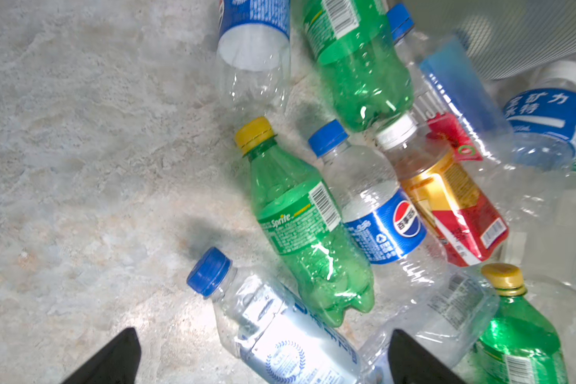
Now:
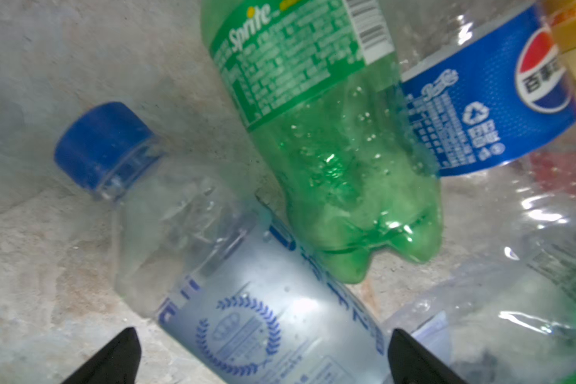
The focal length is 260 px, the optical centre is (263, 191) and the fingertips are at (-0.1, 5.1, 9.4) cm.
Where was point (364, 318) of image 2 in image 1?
[345, 345]
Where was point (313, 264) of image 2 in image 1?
[316, 319]
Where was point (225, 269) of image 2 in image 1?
[277, 327]
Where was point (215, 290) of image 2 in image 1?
[273, 338]
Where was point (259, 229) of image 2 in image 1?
[290, 304]
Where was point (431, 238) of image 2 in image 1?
[371, 299]
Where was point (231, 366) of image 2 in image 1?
[283, 378]
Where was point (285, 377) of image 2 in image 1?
[309, 381]
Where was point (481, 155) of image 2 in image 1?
[387, 256]
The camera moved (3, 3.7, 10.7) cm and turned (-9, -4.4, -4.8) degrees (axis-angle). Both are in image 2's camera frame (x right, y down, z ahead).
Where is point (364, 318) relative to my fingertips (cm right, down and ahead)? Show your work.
Same point in image 1: (345, 345)
Lens distortion: small, but non-square pixels can throw off triangulation
Estimated depth ≈ 10.4 cm
Right of the camera ≈ 4.0 cm
Down from the camera ≈ 4.8 cm
From the fingertips = (right, down, depth) - fingertips = (4.0, 4.8, 10.4) - (-0.1, 5.1, 9.4) = (4.1, -0.3, 1.0) cm
Between the fingers? maybe
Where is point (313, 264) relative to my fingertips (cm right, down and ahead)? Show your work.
Same point in image 1: (316, 319)
Lens distortion: small, but non-square pixels can throw off triangulation
Estimated depth ≈ 9.6 cm
Right of the camera ≈ 1.8 cm
Down from the camera ≈ 2.5 cm
From the fingertips = (right, down, depth) - fingertips = (1.8, 2.5, 9.6) - (-0.1, 5.1, 9.4) = (1.9, -2.6, 0.2) cm
Between the fingers? no
